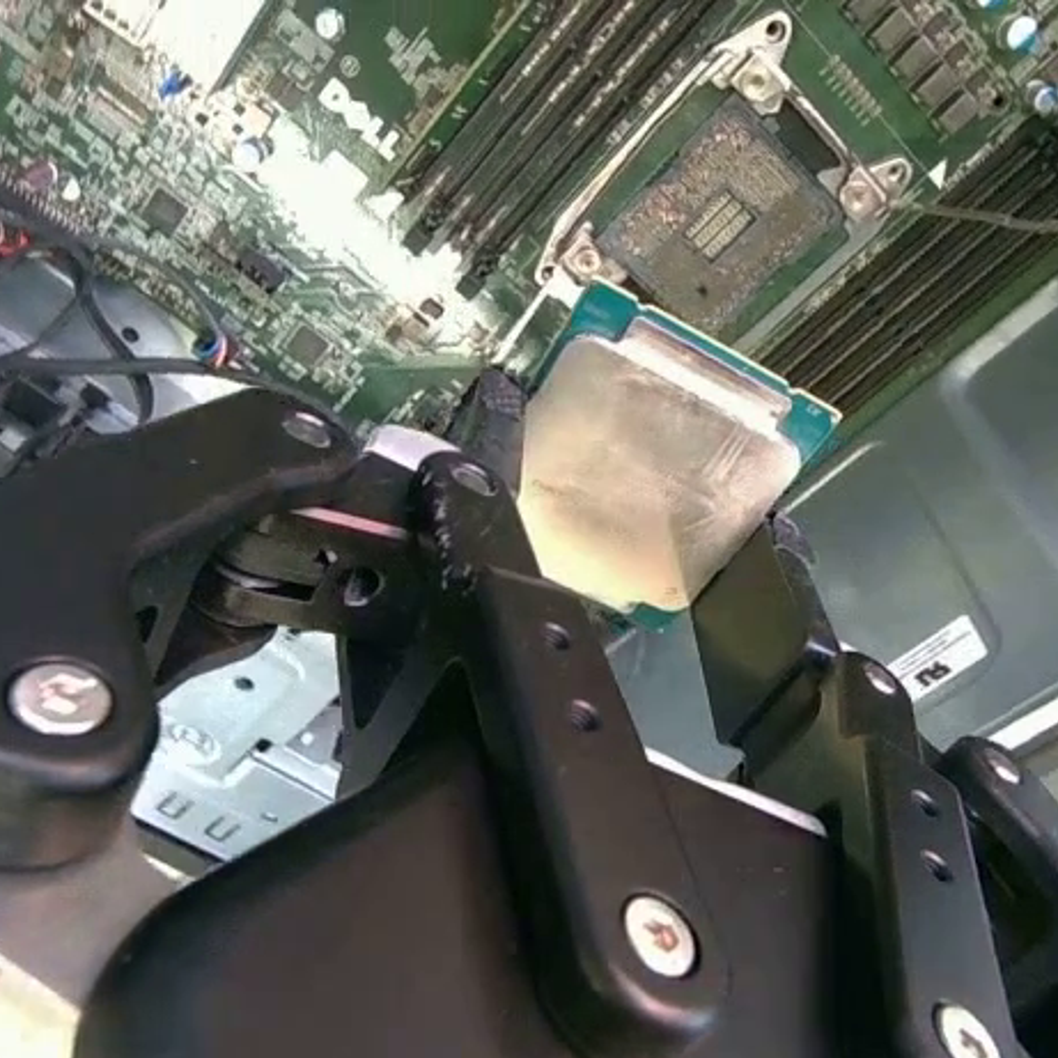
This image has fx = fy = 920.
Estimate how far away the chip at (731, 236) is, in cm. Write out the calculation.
Real span ~ 4.6 cm
Edge pixels: (666, 171), (770, 275)
Apparent span = sqrt((770 - 666)**2 + (275 - 171)**2) = 147 px
Depth = focal length * real span / apparent span = 920 * 4.6 / 147 = 28.8 cm
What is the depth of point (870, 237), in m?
0.282
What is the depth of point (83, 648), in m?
0.064
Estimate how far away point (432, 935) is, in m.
0.062
